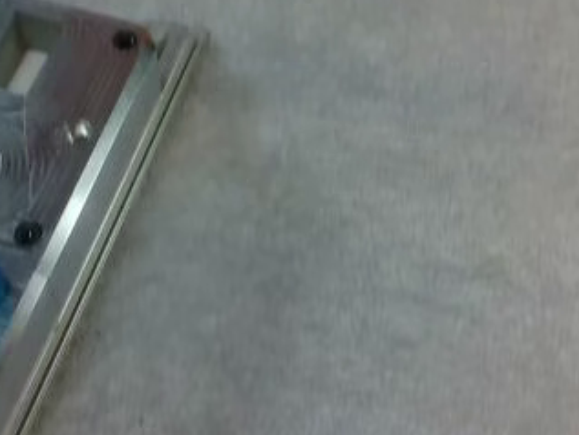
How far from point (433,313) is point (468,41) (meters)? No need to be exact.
0.15 m
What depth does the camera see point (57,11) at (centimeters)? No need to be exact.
46 cm
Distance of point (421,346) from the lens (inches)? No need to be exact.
18 in
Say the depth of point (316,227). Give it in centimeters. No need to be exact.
48 cm
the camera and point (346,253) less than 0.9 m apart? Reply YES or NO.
YES
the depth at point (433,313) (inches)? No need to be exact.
18 in
